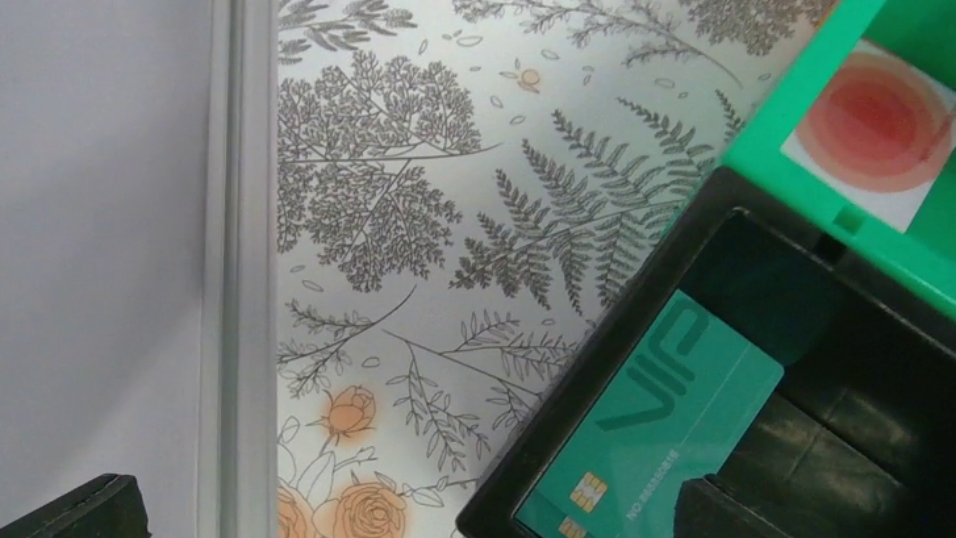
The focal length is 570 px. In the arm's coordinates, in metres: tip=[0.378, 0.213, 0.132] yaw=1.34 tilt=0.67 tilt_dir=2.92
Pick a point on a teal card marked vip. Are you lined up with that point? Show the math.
Teal card marked vip: at (656, 447)
Spot straight below the gripper: (418, 469)
Gap right in the picture: about 0.081 m
Gap up in the picture: about 0.007 m
Picture right, in the arm's axes = (cos(yaw), sin(yaw)) = (cos(1.34), sin(1.34)) = (0.229, 0.973)
Picture up, in the arm's axes = (-sin(yaw), cos(yaw)) = (-0.973, 0.229)
Move = gap right * picture right + gap up * picture up = 0.081 * (0.229, 0.973) + 0.007 * (-0.973, 0.229) = (0.012, 0.080) m
New position = tip + move = (0.378, 0.213) + (0.012, 0.080) = (0.390, 0.293) m
Distance to move = sqrt(0.012^2 + 0.080^2) = 0.081 m
Lined up (within 0.02 m)? 0.081 >= 0.02, so no
